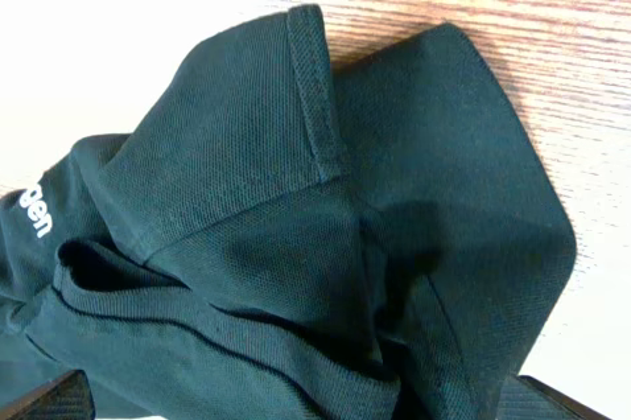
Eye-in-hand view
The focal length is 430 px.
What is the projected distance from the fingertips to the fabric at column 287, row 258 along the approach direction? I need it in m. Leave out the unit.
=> 0.046
